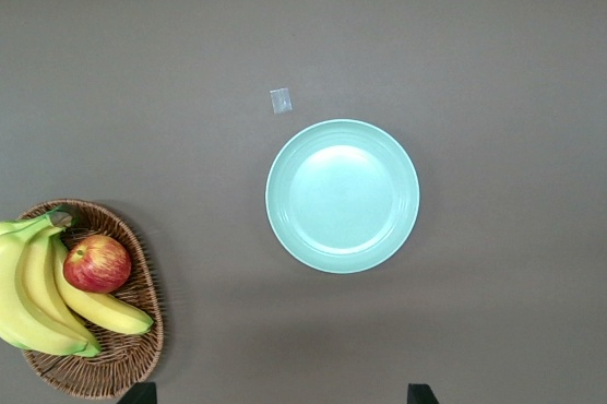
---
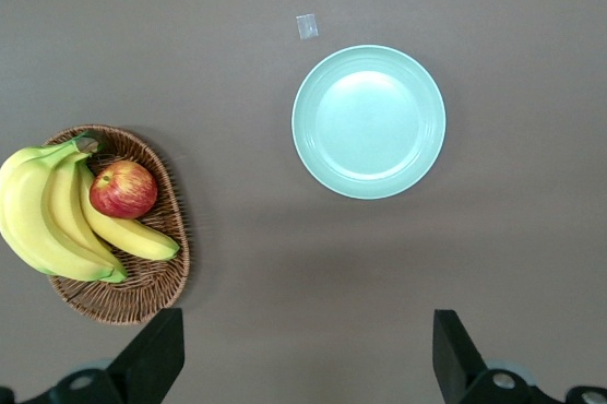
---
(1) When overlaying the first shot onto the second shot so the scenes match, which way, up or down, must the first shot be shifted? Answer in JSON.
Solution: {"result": "up"}
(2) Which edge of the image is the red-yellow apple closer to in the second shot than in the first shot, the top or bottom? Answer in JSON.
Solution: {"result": "top"}
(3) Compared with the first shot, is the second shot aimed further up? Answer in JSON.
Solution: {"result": "no"}
